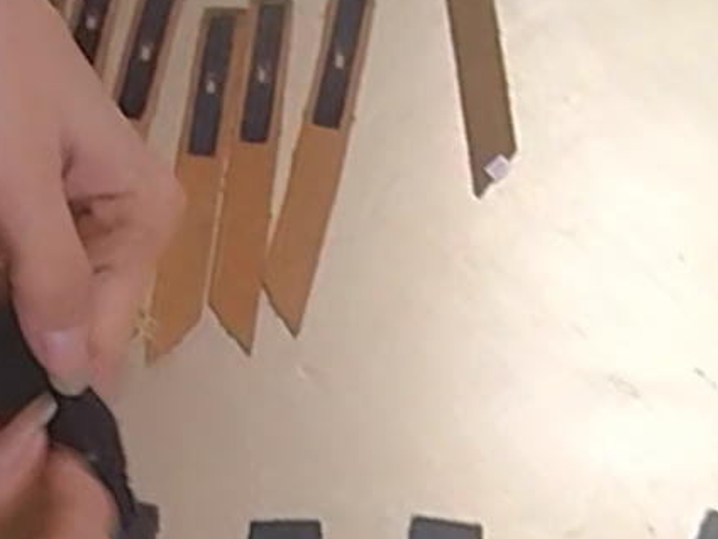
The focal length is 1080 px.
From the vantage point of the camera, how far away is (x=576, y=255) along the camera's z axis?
0.363m

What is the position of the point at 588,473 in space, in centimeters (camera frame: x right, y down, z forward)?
(7.2, 6.4, 34.4)

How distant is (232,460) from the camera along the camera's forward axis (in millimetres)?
342

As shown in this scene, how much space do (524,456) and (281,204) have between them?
0.375 feet

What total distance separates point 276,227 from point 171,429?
0.246 feet

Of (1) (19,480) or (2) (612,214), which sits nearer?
(1) (19,480)

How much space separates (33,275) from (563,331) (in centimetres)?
17.5

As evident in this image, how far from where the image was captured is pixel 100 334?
283 mm

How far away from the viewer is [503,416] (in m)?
0.347

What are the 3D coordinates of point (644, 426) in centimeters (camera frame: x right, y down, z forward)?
(9.0, 5.0, 34.8)

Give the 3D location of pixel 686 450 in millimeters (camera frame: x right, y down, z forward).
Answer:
(103, 57, 346)

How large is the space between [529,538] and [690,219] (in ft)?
0.390

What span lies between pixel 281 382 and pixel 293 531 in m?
0.047

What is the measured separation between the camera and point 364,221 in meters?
0.364

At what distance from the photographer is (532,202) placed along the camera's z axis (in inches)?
14.49

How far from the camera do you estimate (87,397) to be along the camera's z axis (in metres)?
0.281

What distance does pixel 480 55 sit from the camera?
1.252 ft

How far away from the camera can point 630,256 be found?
1.189 ft

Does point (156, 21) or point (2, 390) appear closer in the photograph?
point (2, 390)

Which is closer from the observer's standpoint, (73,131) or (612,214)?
(73,131)

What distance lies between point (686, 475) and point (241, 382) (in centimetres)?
14.3
